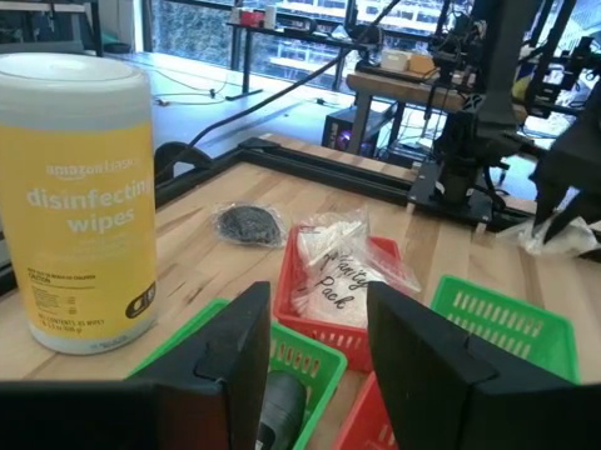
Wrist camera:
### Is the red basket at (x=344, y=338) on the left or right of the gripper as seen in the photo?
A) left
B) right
B

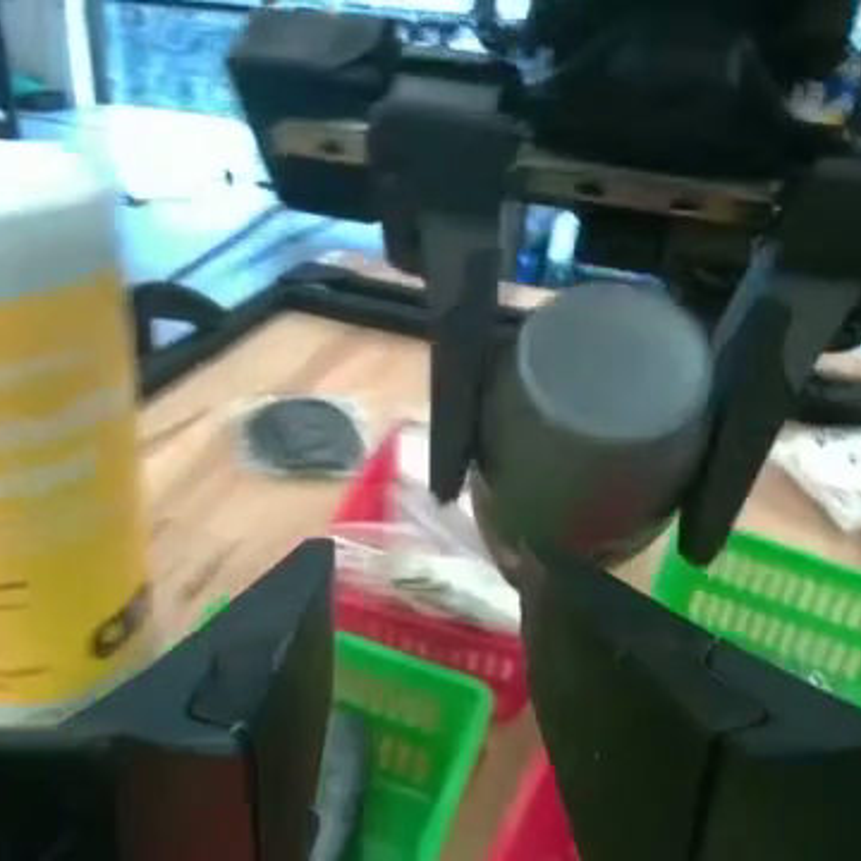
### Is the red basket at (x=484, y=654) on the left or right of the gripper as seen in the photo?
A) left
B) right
B

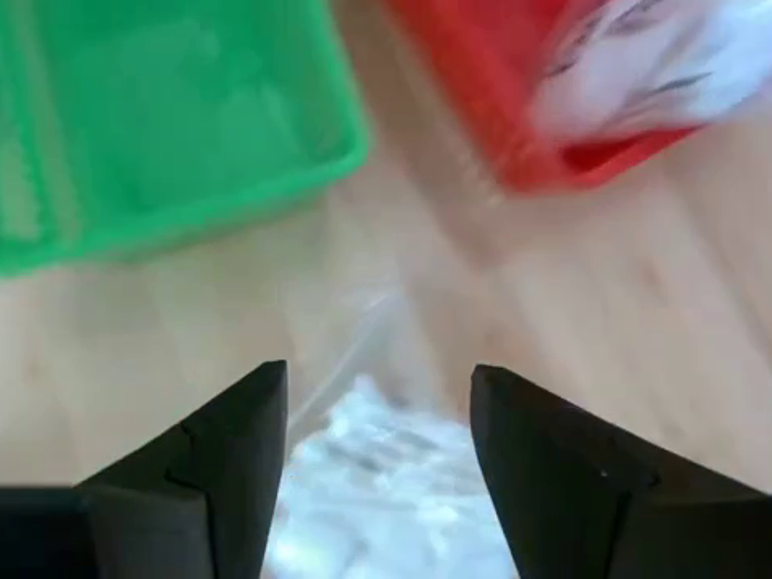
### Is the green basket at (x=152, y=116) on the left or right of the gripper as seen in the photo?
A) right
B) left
B

